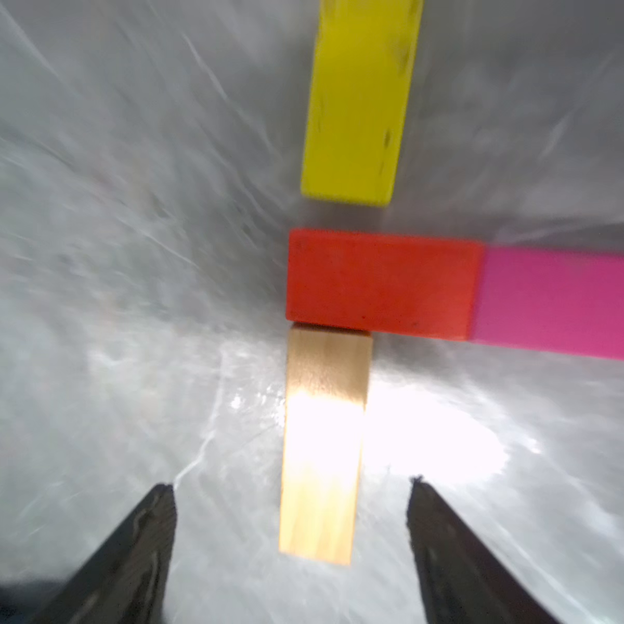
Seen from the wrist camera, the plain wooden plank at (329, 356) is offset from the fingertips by 0.018 meters right.
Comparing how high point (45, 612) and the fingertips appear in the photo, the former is lower.
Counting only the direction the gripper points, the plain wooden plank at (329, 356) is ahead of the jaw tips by 0.039 meters.
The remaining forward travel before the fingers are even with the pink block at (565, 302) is 0.031 meters.
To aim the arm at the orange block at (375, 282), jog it 0.031 meters right and 0.044 meters up.
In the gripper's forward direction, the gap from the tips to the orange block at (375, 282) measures 0.042 meters.
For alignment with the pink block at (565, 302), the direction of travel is right.
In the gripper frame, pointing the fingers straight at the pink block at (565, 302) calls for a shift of 0.085 meters right and 0.042 meters up.
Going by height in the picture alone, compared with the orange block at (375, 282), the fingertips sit lower.
